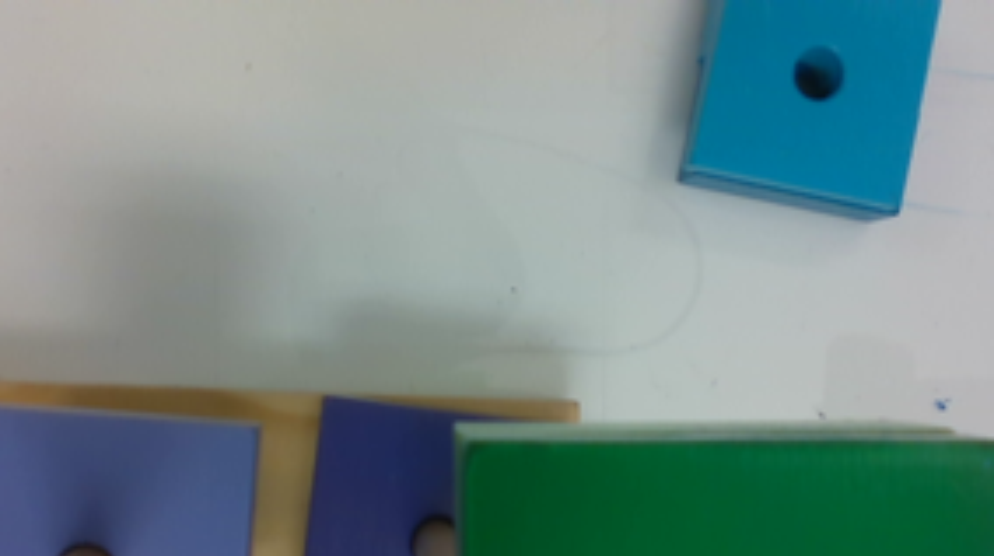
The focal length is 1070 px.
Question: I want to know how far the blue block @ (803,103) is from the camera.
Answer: About 340 millimeters

